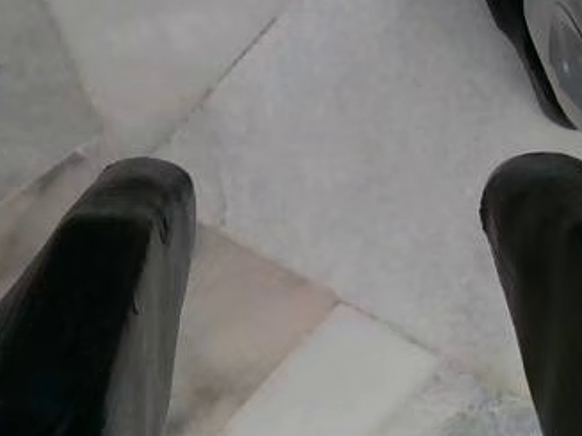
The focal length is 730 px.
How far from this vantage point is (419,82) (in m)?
0.621

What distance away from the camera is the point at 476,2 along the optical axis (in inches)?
23.33

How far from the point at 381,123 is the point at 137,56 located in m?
0.230

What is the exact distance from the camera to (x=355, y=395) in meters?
0.724

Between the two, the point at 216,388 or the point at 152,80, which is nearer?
the point at 152,80

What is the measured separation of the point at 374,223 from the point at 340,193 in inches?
1.63

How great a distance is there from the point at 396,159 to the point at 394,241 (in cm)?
7.6

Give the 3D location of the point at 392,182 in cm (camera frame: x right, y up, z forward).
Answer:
(9.1, 3.3, 65.1)

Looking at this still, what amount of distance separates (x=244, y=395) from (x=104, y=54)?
0.360 metres

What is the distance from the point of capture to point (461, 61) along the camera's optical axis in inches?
24.00

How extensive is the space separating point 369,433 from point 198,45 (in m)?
0.408

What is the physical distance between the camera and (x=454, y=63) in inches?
24.05

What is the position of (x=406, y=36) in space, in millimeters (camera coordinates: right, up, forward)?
(99, 156, 610)

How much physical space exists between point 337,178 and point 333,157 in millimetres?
20

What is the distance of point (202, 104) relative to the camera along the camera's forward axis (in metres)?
0.658

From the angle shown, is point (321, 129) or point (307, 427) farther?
point (307, 427)

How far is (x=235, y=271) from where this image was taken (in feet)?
2.307

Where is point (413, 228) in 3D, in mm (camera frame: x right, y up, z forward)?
(111, -9, 660)

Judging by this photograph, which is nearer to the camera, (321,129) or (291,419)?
(321,129)

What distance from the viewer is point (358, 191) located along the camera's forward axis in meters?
0.658

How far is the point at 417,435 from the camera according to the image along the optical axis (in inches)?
28.61
